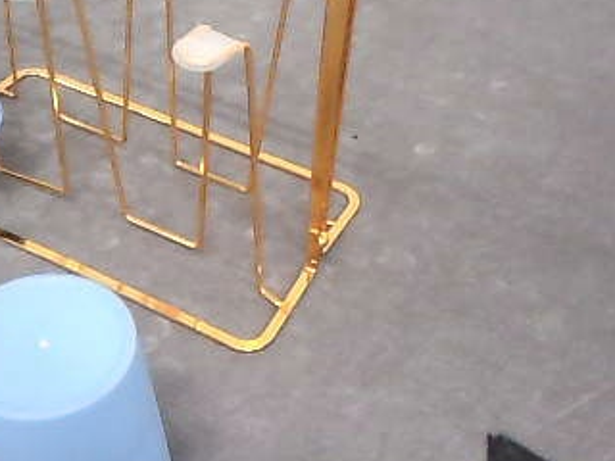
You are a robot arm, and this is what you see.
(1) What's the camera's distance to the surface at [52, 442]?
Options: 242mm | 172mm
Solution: 242mm
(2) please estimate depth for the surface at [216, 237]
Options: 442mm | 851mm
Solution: 442mm
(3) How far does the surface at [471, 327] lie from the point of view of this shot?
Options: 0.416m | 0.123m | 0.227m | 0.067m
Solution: 0.416m
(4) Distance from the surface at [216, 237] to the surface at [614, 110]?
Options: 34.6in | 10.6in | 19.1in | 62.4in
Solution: 10.6in
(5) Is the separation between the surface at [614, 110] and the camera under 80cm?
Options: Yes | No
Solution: Yes
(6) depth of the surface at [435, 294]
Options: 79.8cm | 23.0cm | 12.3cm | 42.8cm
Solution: 42.8cm
